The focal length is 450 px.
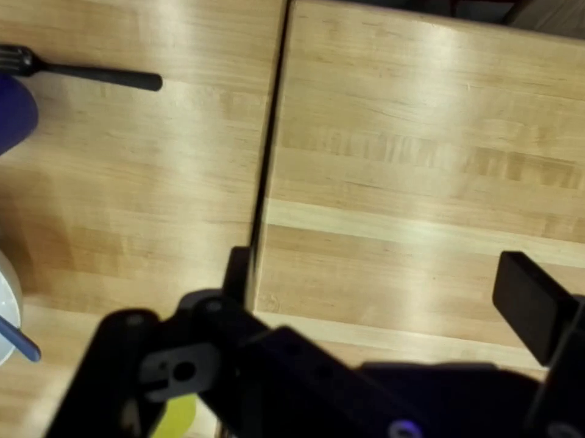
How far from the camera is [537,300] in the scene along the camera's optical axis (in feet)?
0.439

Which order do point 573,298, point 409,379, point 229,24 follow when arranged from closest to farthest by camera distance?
point 409,379, point 573,298, point 229,24

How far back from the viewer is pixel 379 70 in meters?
0.381

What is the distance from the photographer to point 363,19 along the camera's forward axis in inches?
14.39

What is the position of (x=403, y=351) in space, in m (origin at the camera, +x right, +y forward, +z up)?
(0.123, 0.494, -0.148)

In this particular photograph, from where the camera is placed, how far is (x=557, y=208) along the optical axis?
0.425 meters

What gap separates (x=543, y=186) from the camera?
1.368 ft

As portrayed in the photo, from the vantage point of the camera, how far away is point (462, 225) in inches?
17.13

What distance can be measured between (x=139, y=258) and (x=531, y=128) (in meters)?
0.393

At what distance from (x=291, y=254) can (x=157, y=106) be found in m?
0.189

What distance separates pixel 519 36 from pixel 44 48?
394mm

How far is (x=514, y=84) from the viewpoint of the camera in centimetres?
38.3

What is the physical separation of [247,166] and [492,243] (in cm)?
25.2

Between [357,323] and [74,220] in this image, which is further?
[357,323]

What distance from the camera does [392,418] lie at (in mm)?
71

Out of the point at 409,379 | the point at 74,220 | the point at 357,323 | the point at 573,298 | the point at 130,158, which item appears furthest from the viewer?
the point at 357,323

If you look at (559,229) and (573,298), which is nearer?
(573,298)

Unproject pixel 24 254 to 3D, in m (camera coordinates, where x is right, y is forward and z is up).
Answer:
(-0.275, 0.461, -0.037)

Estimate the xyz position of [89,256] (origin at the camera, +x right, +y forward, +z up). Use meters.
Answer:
(-0.207, 0.460, -0.038)

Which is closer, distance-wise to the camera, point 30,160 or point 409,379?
point 409,379

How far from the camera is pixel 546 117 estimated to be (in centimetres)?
39.2

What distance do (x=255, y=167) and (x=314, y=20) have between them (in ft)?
0.446

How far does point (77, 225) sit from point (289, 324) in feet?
0.788
